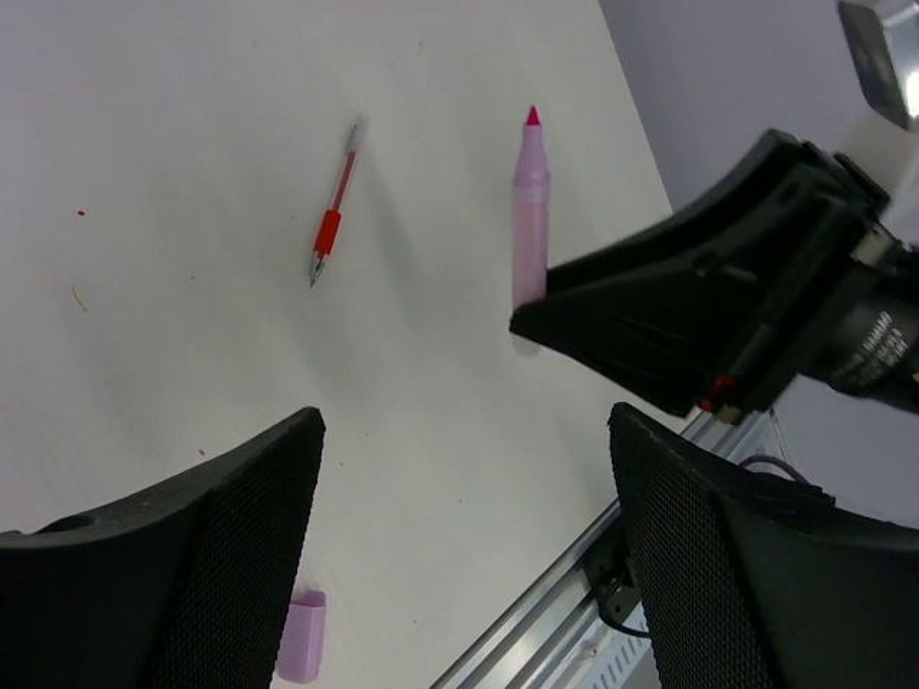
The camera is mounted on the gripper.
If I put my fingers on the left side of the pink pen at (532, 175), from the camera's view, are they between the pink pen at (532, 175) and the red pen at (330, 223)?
Yes

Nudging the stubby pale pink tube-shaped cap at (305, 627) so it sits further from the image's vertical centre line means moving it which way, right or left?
Left

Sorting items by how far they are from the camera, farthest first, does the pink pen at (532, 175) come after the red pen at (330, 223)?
Yes

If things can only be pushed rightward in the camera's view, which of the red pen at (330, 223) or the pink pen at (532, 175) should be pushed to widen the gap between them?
The pink pen

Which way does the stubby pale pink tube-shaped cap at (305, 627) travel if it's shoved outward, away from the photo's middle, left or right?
Left

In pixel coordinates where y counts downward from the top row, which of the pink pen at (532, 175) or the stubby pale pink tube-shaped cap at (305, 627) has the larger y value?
The stubby pale pink tube-shaped cap

